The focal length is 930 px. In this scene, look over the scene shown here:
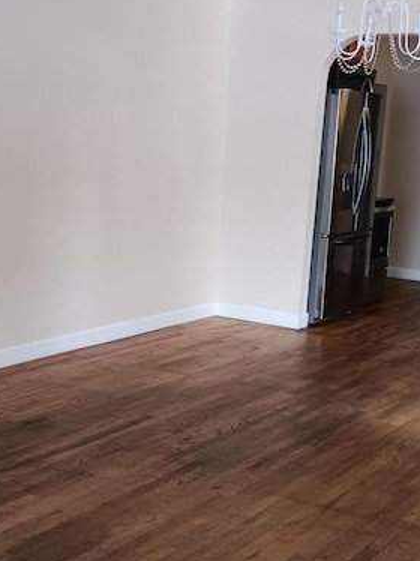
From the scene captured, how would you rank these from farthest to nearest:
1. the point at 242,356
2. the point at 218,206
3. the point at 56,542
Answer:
the point at 218,206 → the point at 242,356 → the point at 56,542

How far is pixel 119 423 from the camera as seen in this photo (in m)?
4.49

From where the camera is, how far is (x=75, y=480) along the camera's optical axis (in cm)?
372

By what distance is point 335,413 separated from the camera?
4818 mm

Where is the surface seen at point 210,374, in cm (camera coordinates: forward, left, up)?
(550, 0, -56)

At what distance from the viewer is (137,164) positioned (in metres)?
6.22

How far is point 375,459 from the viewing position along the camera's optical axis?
4.14 meters

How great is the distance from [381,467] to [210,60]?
3.75 m

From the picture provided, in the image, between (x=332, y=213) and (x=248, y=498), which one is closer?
(x=248, y=498)

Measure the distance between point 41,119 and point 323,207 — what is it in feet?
7.66

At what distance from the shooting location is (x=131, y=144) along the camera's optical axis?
20.2ft

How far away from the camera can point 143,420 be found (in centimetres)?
456

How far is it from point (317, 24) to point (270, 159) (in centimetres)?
99

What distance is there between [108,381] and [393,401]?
5.25 feet

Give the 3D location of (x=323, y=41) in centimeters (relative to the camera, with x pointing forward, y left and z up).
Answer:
(655, -78, 165)

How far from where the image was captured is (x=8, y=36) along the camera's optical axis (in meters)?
5.14

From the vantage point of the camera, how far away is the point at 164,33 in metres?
6.31

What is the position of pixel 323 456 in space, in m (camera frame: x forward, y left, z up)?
(4.14, -0.51, -0.80)

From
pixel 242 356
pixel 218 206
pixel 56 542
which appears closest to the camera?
pixel 56 542

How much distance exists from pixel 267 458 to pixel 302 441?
305mm

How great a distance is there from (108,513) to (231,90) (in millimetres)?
4315

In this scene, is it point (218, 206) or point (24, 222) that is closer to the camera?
point (24, 222)

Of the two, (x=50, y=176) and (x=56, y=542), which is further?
(x=50, y=176)
